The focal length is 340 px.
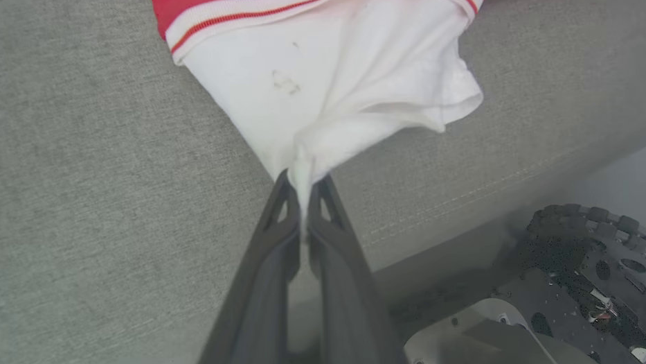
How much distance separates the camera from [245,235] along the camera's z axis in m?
0.177

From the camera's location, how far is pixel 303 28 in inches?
5.97

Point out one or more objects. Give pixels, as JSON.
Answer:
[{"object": "white sleeve", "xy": [325, 73]}]

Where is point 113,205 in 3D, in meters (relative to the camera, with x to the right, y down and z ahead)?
(-0.100, 0.011, 0.161)

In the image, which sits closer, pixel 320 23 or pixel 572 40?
pixel 320 23

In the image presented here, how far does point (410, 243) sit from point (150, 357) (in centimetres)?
15.5

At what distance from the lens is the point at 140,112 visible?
0.538 feet

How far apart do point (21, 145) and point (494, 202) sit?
0.277 metres

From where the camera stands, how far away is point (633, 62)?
0.250 m

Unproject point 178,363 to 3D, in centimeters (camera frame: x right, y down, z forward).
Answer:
(-7.2, 9.0, 17.3)

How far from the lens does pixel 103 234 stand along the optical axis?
160 mm

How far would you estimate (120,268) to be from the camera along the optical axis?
163 mm

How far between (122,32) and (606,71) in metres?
0.324

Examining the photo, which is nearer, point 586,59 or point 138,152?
point 138,152

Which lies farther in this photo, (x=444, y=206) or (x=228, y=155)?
(x=444, y=206)

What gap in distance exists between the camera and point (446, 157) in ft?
0.709

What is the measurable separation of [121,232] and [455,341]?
405mm

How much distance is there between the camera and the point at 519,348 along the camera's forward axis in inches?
13.36
